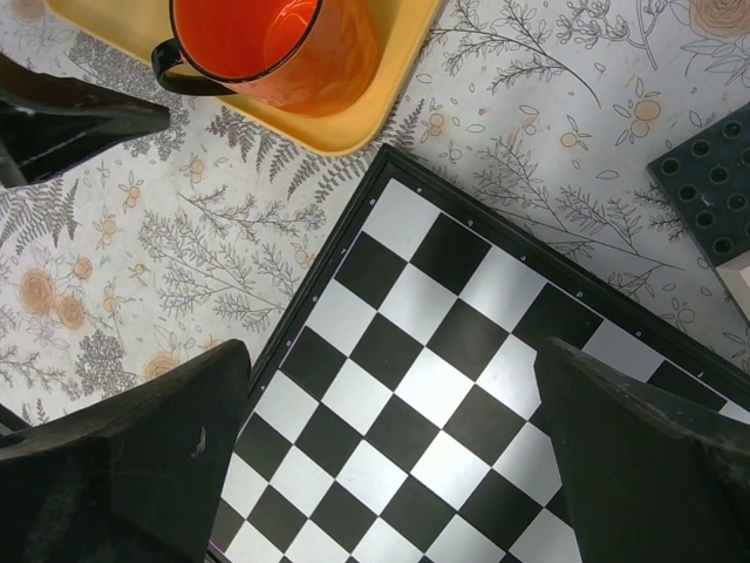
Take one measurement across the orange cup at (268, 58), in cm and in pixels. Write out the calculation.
Actual span ≈ 12.6 cm
Edges: (152, 58), (379, 58)
Apparent span = 379 - 152 = 227 px
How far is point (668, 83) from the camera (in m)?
0.269
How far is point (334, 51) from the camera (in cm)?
26.1
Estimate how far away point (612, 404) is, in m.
0.099
